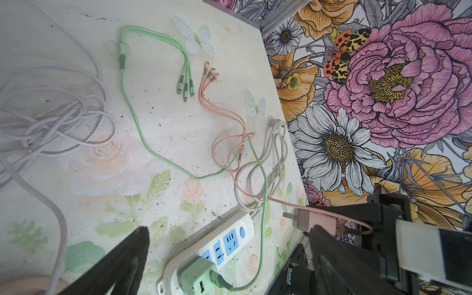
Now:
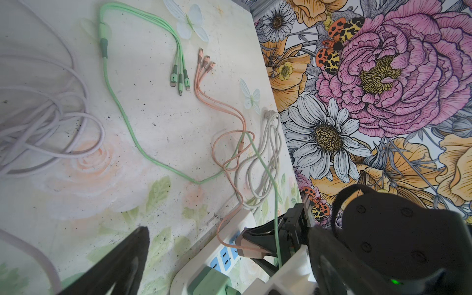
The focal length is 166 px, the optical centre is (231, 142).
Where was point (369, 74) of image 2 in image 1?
[379, 83]
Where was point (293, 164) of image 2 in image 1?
[303, 174]
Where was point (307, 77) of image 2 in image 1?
[316, 87]
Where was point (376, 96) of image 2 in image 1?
[388, 105]
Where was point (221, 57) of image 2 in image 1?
[226, 69]
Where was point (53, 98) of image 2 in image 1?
[80, 98]
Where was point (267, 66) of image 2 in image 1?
[276, 77]
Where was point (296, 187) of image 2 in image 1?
[305, 198]
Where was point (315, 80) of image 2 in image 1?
[323, 90]
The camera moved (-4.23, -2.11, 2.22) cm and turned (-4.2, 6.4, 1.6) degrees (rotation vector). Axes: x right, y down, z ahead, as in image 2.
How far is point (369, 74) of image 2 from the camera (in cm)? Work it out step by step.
In image 1: (379, 83)
Lens distortion: small
Without the rotation = (379, 83) rotated by (4.2, -6.4, -1.6) degrees = (350, 71)
Disparity in x = 350 - 369 = -19 px
Pixels from centre = 350 - 231 = 119 px
Depth = (focal length * move right - pixels from centre * move ahead) / disparity = (166 * (-4.23) - 119 * 2.22) / (-19) = (-702.18 - 264.18) / (-19) = -966.36 / (-19) = 50.9 cm
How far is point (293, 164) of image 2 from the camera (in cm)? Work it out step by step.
In image 1: (303, 174)
Lens distortion: small
Without the rotation = (303, 174) rotated by (4.2, -6.4, -1.6) degrees = (282, 159)
Disparity in x = 282 - 293 = -11 px
Pixels from centre = 282 - 231 = 51 px
Depth = (focal length * move right - pixels from centre * move ahead) / disparity = (166 * (-4.23) - 51 * 2.22) / (-11) = (-702.18 - 113.22) / (-11) = -815.4 / (-11) = 74.1 cm
